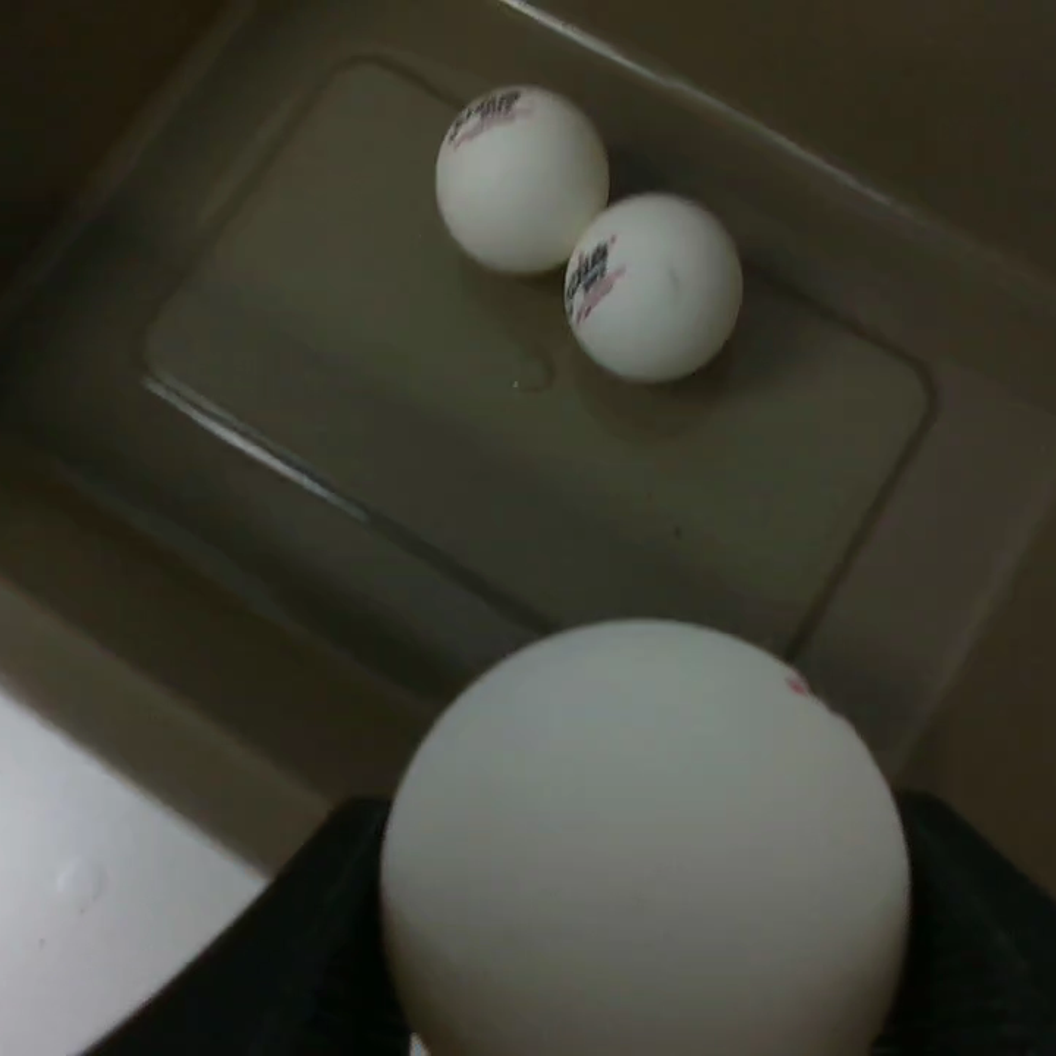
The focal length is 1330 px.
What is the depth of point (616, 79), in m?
0.333
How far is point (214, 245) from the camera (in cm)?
32.4
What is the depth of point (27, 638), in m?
0.205
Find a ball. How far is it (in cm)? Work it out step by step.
Location: (643, 855)
Opposite edges: (385, 838), (902, 838)
Apparent size = 902 - 385 = 517 px
Real size ≈ 3.9 cm
Distance = focal length * real size / apparent size = 1330 * 3.9 / 517 = 10.0 cm
